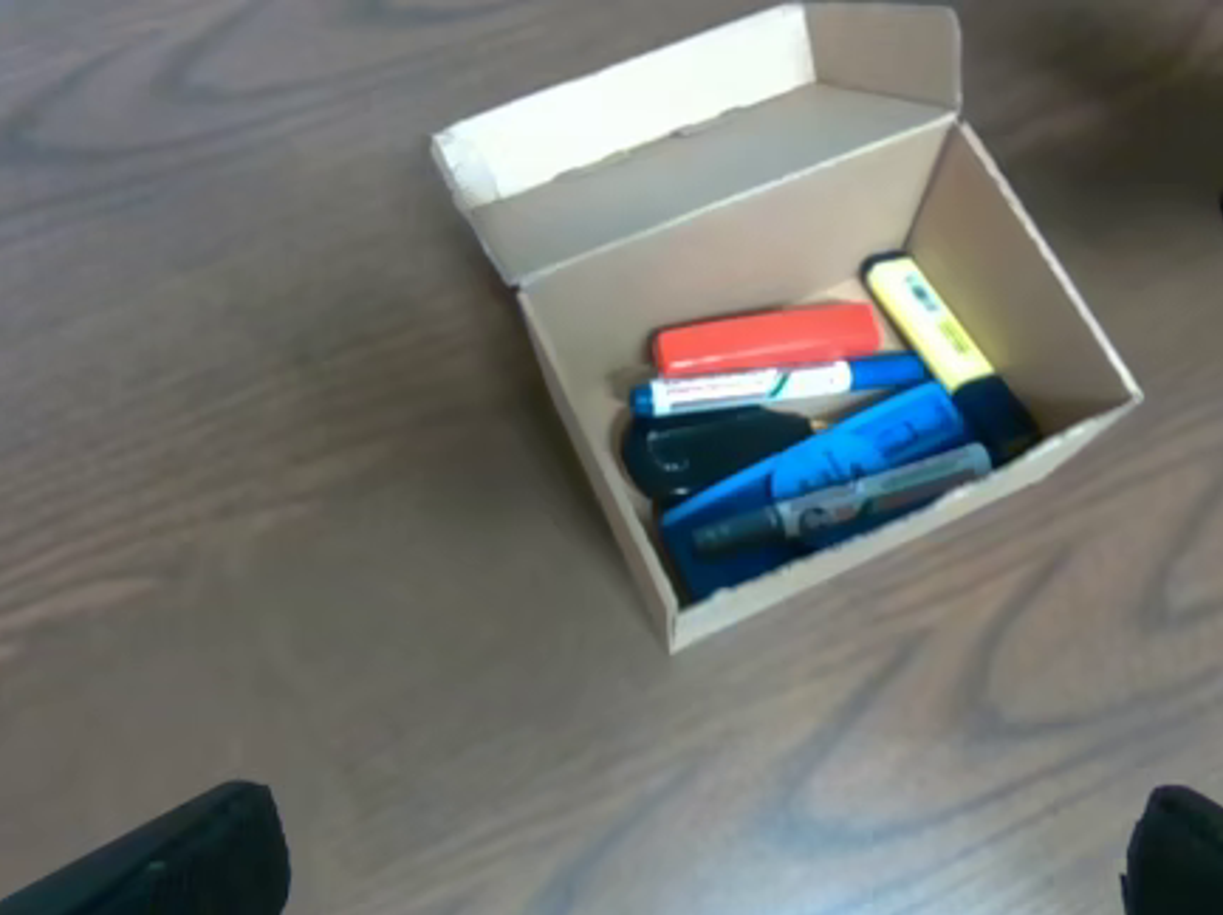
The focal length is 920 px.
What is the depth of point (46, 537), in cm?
40.3
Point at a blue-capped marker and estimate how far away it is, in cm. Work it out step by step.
Position in the image: (701, 393)
Edge pixels: (630, 401), (925, 368)
Span in the image = √((925 − 630)² + (401 − 368)²) = 297 px
Actual span ≈ 13.8 cm
Distance = focal length × actual span / span in the image = 920 × 13.8 / 297 = 42.7 cm
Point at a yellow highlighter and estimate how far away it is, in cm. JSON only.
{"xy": [902, 292], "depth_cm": 42.6}
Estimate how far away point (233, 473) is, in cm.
41.5
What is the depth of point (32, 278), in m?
0.439
